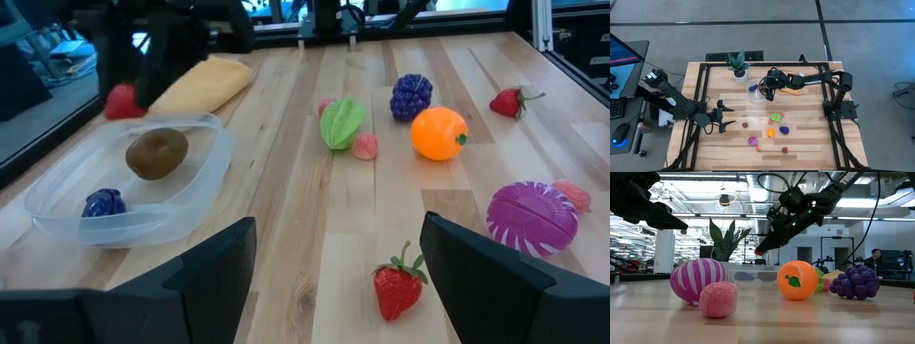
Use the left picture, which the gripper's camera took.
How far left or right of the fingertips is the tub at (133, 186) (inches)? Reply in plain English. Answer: Lining my fingers up with the tub at (133, 186) takes a sideways move of 8.1 inches left.
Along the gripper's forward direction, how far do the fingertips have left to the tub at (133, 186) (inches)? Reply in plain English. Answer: In the gripper's forward direction, the gap from the tips to the tub at (133, 186) measures 8.7 inches.
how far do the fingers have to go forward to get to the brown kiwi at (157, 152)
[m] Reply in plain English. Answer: Projected onto the approach axis, the distance from the fingertips to the brown kiwi at (157, 152) comes to 0.209 meters.
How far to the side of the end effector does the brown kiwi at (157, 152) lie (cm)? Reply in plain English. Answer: The arm's lateral step to align the jaws with the brown kiwi at (157, 152) is 16.7 centimeters left.
